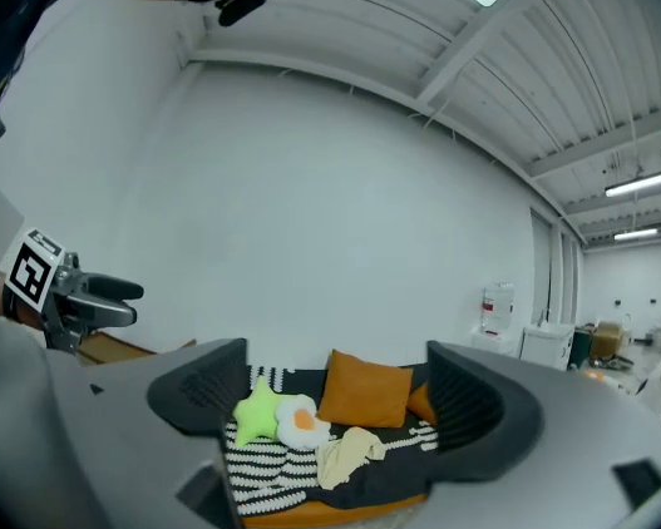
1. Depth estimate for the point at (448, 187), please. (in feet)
4.9 ft
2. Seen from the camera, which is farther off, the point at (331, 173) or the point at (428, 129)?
The point at (428, 129)
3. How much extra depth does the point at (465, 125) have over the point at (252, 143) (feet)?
1.3 ft
